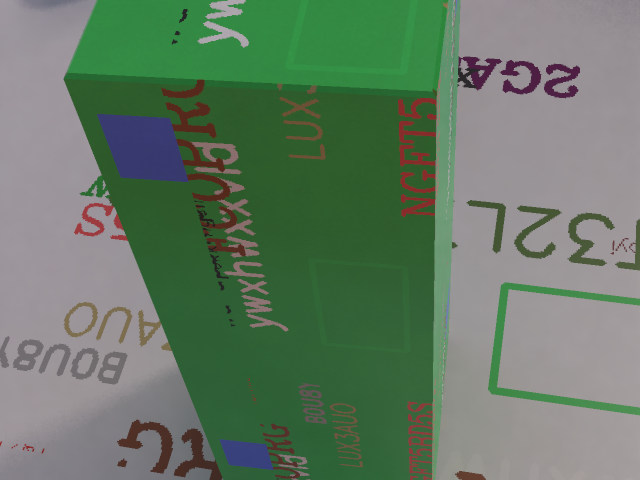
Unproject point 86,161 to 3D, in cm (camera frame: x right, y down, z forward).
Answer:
(-10.2, -3.4, 44.1)

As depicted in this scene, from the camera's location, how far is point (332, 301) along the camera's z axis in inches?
9.13

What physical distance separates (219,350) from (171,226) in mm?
53

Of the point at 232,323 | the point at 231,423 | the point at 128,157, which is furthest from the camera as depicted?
the point at 231,423

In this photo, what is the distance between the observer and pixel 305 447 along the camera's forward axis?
0.300 metres

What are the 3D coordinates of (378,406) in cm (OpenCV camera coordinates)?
(1.6, 4.5, 27.1)

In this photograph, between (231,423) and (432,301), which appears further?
(231,423)

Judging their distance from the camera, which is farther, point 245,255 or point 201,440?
point 201,440

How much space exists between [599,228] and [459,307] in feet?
0.218

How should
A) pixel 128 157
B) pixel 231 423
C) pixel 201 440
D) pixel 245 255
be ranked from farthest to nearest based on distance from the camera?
pixel 201 440 > pixel 231 423 > pixel 245 255 > pixel 128 157

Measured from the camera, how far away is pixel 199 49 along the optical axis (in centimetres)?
18.5

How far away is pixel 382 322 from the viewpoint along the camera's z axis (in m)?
0.236

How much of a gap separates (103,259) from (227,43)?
0.782ft

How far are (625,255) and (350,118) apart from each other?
9.35 inches

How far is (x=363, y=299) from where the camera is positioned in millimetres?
229

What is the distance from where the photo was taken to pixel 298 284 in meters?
0.228

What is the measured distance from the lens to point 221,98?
7.17 inches

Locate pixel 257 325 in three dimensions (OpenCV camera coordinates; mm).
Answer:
(-15, 21, 246)

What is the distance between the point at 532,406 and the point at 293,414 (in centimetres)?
10.9

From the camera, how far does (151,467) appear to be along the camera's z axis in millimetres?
353

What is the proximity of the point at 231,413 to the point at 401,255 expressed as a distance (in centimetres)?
9.8

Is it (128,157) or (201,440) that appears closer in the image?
(128,157)

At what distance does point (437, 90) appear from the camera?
17.5cm
